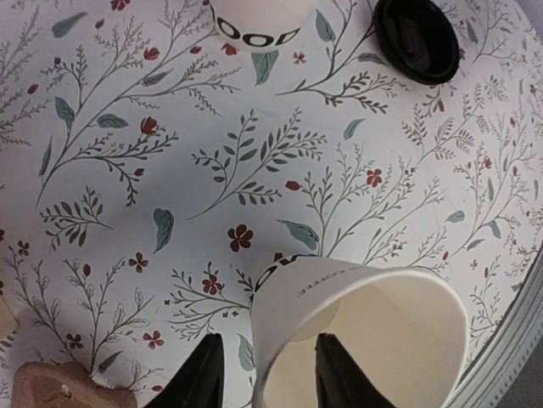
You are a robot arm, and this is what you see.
hand move to the black lid at pixel (417, 38)	right by 0.13 metres, up by 0.13 metres and forward by 0.19 metres
the white cup at pixel (257, 25) in-plane gripper correction	left by 0.01 metres and up by 0.11 metres
the takeout coffee cup at pixel (399, 320) lateral position vs fingertips	right by 0.06 metres
forward reach from fingertips to the white cup at pixel (257, 25)	0.11 metres
jaw tips to the takeout coffee cup at pixel (399, 320) forward along the approach axis	0.03 metres
